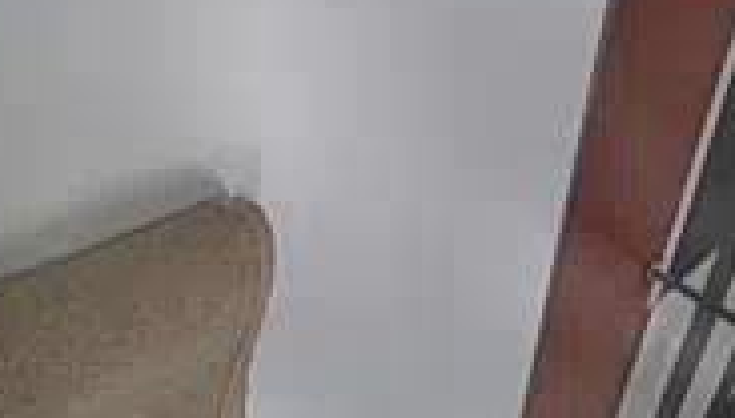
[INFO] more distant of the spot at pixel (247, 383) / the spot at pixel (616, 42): the spot at pixel (616, 42)
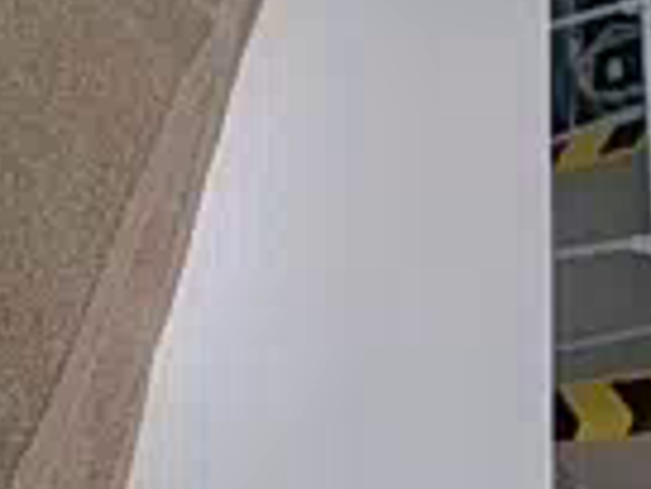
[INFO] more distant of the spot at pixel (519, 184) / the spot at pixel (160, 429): the spot at pixel (519, 184)
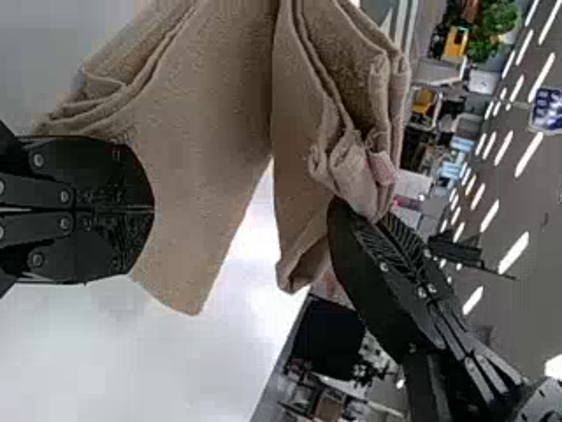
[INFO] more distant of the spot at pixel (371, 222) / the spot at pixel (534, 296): the spot at pixel (534, 296)
